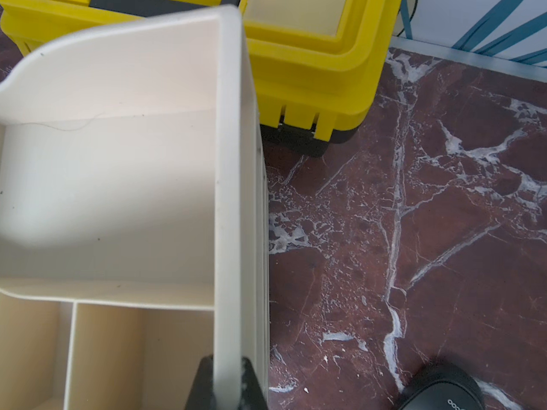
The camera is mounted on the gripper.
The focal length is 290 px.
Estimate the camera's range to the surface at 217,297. 8.1 cm
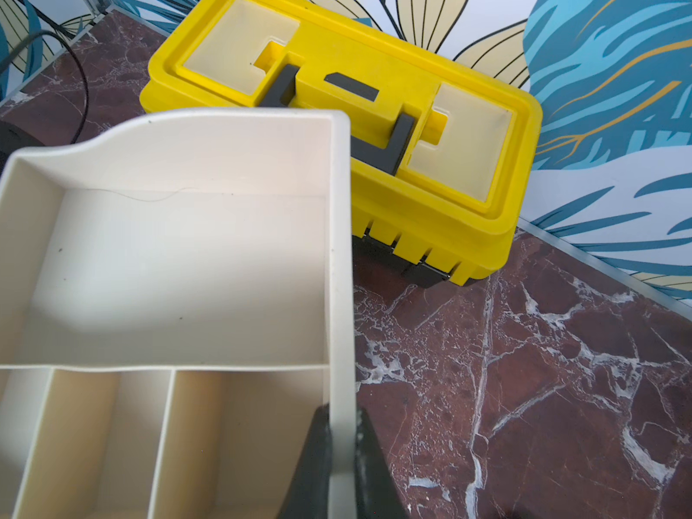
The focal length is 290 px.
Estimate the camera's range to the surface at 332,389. 8.5 cm
